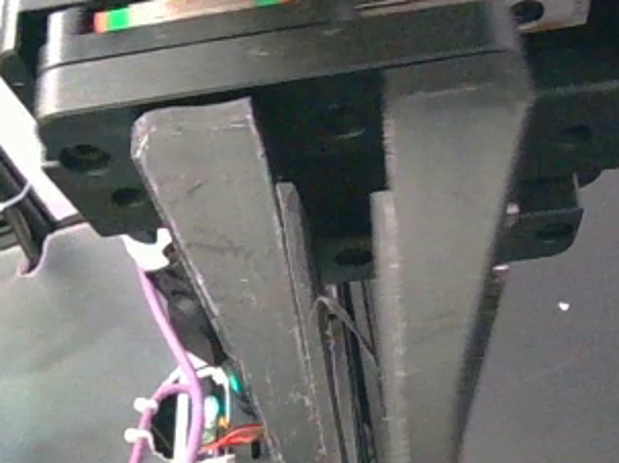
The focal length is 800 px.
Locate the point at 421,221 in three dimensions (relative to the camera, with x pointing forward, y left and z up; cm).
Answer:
(10.7, -1.5, 0.1)

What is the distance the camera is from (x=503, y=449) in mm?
452

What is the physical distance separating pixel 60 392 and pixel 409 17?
580 mm

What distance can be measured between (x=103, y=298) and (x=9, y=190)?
16.1 centimetres

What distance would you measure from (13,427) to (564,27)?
1.946 feet

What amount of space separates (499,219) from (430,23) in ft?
0.096

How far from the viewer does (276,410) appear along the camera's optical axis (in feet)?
0.347

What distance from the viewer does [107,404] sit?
60.1cm

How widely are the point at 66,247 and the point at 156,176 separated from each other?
718mm

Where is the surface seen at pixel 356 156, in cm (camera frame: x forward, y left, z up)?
(13.0, -0.8, 1.2)

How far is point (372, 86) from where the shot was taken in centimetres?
11.5

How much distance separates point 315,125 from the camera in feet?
0.402

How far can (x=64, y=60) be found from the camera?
122mm

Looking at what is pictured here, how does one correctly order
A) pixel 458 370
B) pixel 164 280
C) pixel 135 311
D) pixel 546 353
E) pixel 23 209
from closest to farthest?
pixel 458 370 < pixel 164 280 < pixel 546 353 < pixel 135 311 < pixel 23 209

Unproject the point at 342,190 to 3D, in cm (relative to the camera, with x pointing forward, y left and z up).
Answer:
(13.8, -0.6, 0.7)

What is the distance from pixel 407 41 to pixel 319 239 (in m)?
0.046

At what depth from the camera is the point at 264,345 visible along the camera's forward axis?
107mm

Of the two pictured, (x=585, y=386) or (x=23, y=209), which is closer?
(x=585, y=386)

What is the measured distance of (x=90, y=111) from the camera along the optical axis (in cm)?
11.7

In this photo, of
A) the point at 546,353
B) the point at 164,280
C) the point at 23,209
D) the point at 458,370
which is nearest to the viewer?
the point at 458,370

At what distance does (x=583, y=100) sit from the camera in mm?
134

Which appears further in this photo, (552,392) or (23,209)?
(23,209)
